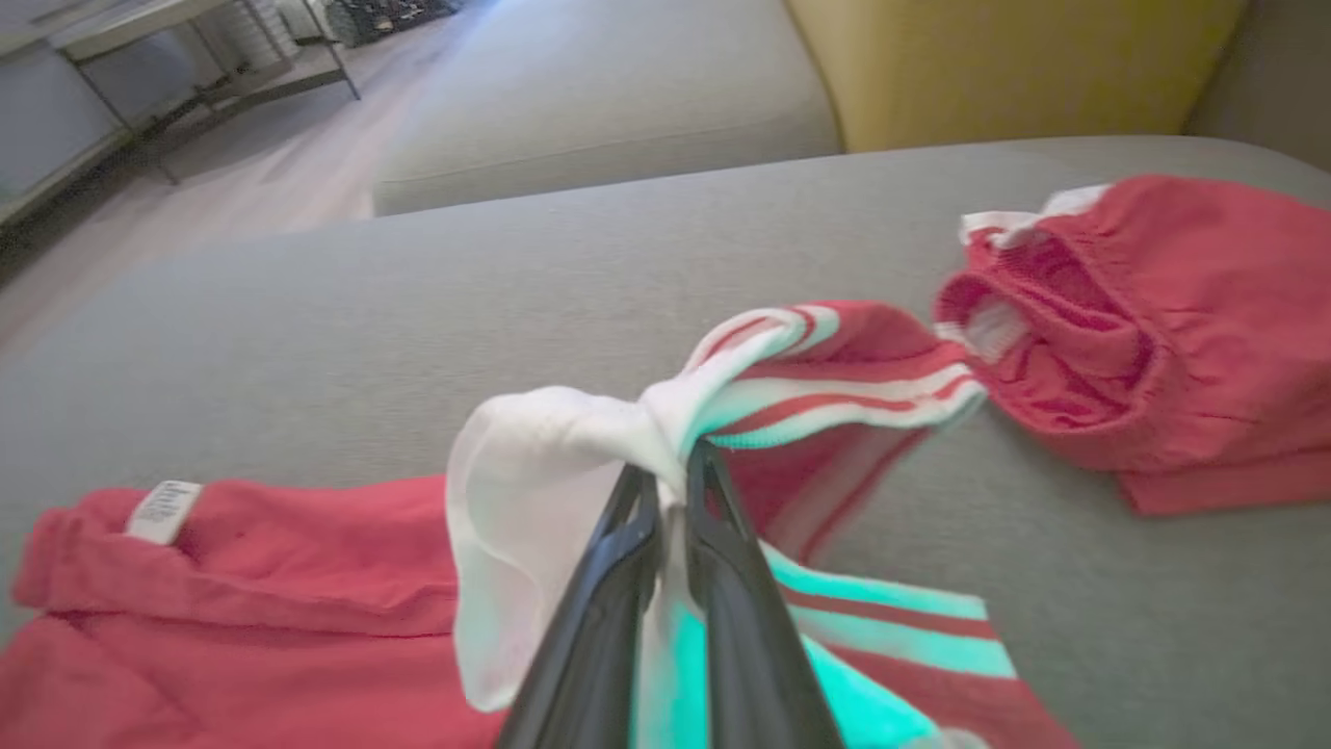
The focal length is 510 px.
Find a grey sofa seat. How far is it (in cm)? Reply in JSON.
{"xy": [598, 92], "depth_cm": 57.7}
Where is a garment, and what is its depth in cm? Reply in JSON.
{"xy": [1134, 305], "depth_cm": 18.0}
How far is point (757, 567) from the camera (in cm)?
7.1
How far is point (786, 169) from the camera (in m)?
0.370
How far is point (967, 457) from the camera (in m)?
0.203
